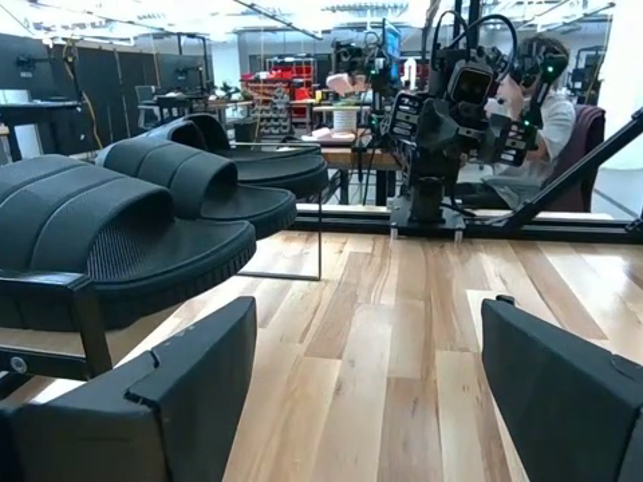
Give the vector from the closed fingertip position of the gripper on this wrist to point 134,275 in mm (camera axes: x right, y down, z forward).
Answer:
(-99, -4, 91)

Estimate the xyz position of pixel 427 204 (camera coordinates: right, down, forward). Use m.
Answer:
(0.189, -0.065, 0.766)

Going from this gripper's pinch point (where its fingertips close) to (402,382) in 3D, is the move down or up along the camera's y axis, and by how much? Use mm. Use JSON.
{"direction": "down", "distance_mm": 109}

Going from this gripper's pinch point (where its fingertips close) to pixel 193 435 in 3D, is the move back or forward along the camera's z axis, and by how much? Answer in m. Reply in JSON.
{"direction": "back", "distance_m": 0.039}

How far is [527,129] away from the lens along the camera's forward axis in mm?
528

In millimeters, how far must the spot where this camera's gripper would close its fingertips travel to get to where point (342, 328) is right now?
386

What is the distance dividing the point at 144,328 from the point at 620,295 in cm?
57.4

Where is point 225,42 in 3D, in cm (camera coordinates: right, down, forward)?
(-104.4, -217.4, 477.7)

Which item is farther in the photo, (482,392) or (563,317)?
(563,317)

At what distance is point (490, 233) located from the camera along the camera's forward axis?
0.759 meters

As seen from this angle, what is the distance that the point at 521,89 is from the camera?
23.67 inches

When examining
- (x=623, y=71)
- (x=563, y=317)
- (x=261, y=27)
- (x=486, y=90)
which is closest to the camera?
(x=563, y=317)

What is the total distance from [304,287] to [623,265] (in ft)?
1.565

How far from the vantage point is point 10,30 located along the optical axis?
3.805 m

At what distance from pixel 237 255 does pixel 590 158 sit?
0.668 meters

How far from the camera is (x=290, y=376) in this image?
1.337 feet

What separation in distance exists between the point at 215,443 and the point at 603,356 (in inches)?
2.76

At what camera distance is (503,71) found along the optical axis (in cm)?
59.7

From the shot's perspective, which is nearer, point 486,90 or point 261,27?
point 486,90

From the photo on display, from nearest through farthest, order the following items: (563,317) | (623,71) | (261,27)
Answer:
(563,317) → (623,71) → (261,27)

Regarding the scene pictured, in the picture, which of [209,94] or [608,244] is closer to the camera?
[608,244]

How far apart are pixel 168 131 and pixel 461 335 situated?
0.357 metres

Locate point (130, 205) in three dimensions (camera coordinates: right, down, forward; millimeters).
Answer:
(-96, -18, 222)

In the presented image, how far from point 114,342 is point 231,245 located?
72 mm

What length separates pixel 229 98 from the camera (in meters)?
4.912

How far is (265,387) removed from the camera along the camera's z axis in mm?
394

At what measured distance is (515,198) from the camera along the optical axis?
2.477 feet
